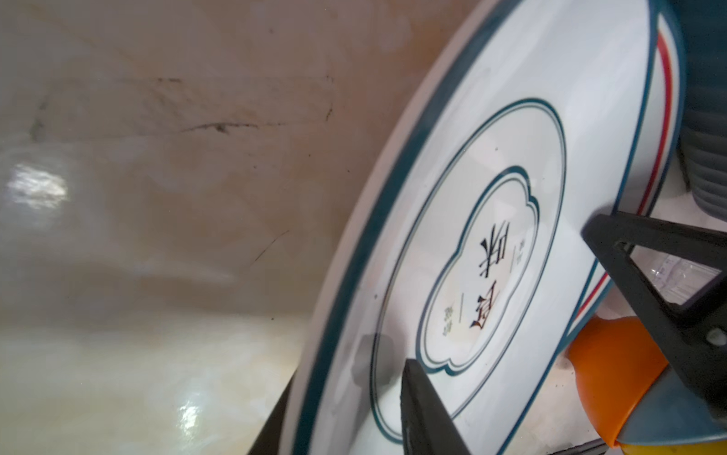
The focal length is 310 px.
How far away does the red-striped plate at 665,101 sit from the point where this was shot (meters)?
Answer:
0.145m
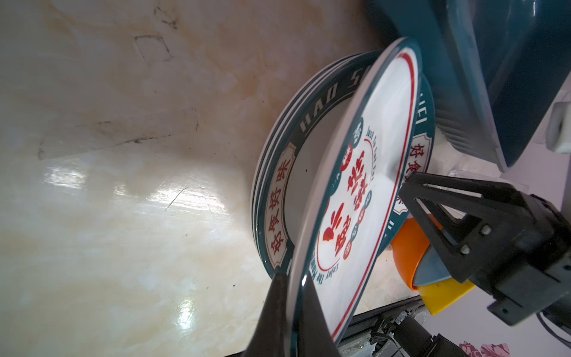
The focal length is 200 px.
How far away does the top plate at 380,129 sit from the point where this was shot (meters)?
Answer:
0.158m
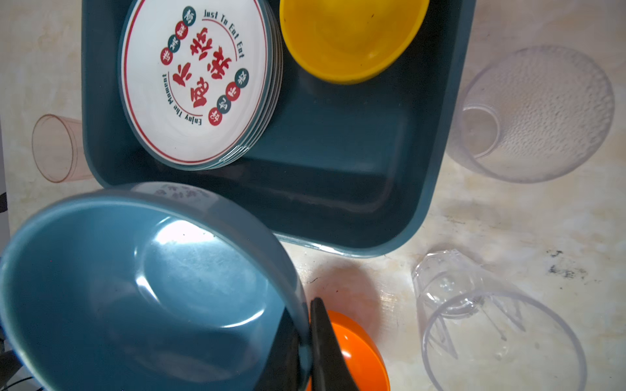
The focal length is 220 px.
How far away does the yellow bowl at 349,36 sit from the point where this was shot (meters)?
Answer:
0.213m
